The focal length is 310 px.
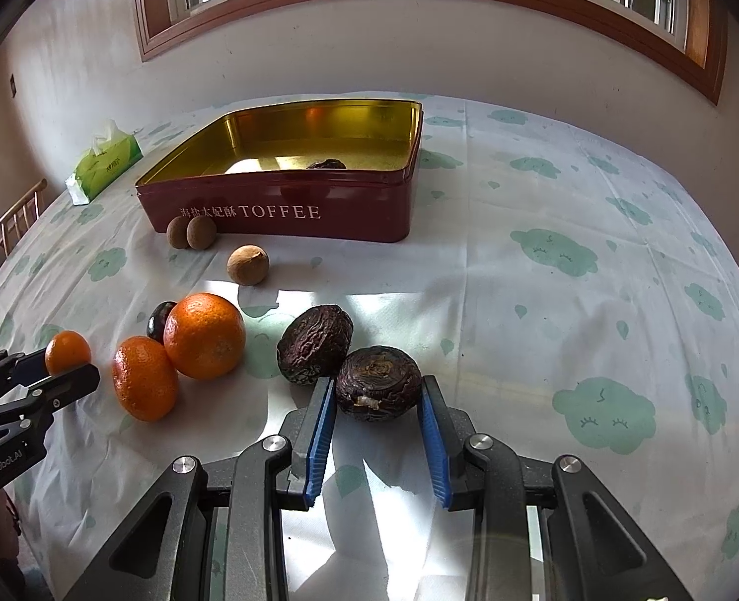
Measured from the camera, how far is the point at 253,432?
12.3 centimetres

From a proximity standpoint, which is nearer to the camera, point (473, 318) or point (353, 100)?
point (473, 318)

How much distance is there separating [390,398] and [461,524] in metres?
0.06

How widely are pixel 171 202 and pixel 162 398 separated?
0.16 meters

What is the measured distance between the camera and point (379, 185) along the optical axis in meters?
0.16

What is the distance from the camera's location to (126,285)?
187 millimetres

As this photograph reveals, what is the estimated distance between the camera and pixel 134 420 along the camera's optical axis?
0.12 m

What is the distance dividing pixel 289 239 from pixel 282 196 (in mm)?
33

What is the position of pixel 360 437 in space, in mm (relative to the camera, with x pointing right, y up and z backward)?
(-4, -58, -121)

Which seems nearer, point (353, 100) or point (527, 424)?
point (527, 424)

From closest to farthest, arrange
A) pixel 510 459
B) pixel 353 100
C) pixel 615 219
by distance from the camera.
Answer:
pixel 510 459 < pixel 615 219 < pixel 353 100

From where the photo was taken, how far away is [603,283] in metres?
0.17

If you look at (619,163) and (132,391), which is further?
(619,163)

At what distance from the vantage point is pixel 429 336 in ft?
0.49

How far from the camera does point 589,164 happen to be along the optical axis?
0.968 feet

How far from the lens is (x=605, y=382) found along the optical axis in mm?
125

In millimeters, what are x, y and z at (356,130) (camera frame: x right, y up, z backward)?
(-15, 187, -300)

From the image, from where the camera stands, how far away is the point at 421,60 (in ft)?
1.55

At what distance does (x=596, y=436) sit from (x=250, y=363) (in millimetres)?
178

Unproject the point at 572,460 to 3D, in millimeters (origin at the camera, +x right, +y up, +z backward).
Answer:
(54, -43, -60)

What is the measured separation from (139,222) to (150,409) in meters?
0.23

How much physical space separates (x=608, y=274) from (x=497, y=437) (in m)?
0.15

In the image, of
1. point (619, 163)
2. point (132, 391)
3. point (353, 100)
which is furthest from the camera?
point (619, 163)
